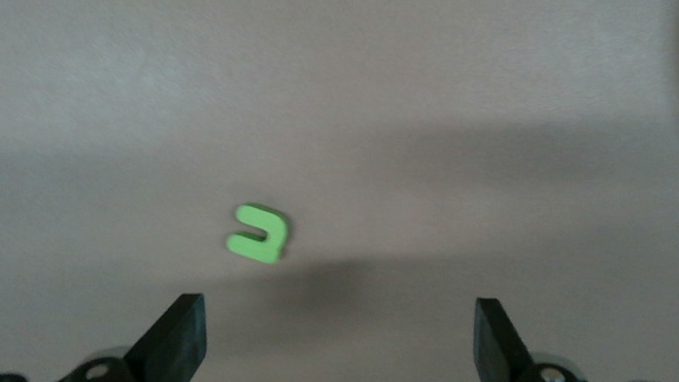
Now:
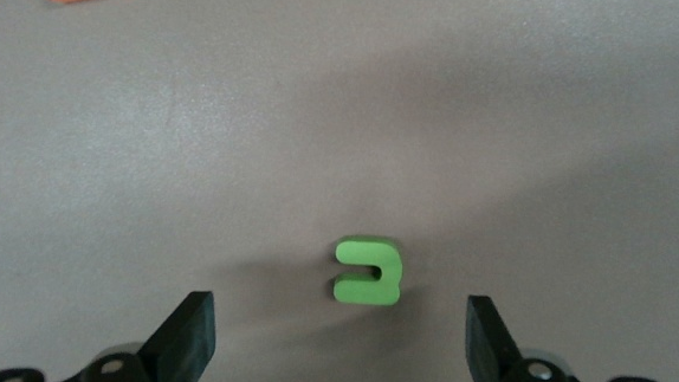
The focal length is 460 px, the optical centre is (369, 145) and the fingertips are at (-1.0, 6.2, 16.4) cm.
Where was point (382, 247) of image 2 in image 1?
[274, 218]
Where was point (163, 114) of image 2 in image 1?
[134, 69]
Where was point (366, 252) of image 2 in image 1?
[260, 218]
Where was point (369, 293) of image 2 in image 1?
[254, 250]
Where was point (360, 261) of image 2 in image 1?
[254, 224]
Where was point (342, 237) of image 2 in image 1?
[246, 202]
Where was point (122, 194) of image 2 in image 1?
[84, 123]
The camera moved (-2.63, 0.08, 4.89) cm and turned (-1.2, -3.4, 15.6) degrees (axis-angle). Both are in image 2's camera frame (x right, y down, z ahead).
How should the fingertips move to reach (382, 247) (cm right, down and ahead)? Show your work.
Same point in image 1: (274, 218)
Lens distortion: small
Without the rotation = (274, 218) rotated by (1.2, 3.4, -15.6) degrees = (324, 227)
Disparity in x = 324 - 382 = -58 px
Pixels from centre = 324 - 369 = -45 px
Depth = (focal length * move right - pixels from centre * move ahead) / disparity = (460 * (-2.63) - (-45) * 4.89) / (-58) = (-1209.8 - (-220.05)) / (-58) = -989.75 / (-58) = 17.1 cm
Right of the camera = (x - centre x) * depth / focal length = (382 - 369) * 17.1 / 460 = 0.5 cm
Down from the camera = (y - centre y) * depth / focal length = (247 - 145) * 17.1 / 460 = 3.8 cm
Offset = (right, down, depth) - fingertips = (0.5, 3.8, 17.1) - (-1.0, 6.2, 16.4) = (1.5, -2.4, 0.7) cm
Between the fingers? no
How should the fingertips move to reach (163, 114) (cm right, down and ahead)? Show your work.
Same point in image 1: (134, 69)
Lens distortion: small
Without the rotation = (134, 69) rotated by (1.2, 3.4, -15.6) degrees = (154, 122)
Disparity in x = 154 - 163 = -9 px, too small to triangulate
Depth by eye: about 16.8 cm
Right of the camera = (x - centre x) * depth / focal length = (163 - 369) * 16.8 / 460 = -7.5 cm
Down from the camera = (y - centre y) * depth / focal length = (114 - 145) * 16.8 / 460 = -1.1 cm
Offset = (right, down, depth) - fingertips = (-7.5, -1.1, 16.8) - (-1.0, 6.2, 16.4) = (-6.5, -7.3, 0.4) cm
Between the fingers? no
